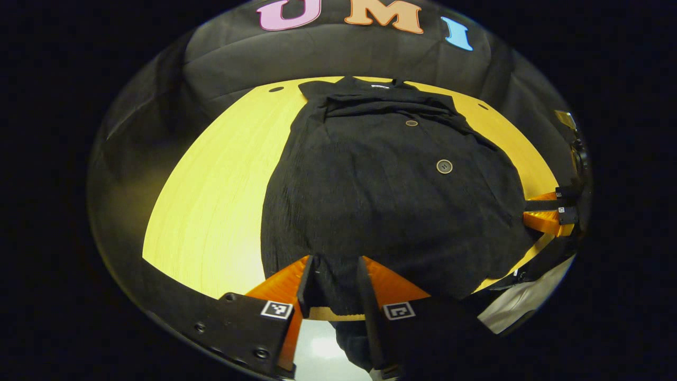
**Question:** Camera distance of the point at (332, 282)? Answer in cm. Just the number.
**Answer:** 12

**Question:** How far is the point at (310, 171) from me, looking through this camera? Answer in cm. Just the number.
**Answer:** 19

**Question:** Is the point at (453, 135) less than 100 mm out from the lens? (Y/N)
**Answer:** N

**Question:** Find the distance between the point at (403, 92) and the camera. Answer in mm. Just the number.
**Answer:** 277

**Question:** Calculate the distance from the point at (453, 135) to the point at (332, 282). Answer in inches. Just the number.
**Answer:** 12

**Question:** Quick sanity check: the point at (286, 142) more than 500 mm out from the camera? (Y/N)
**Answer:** N

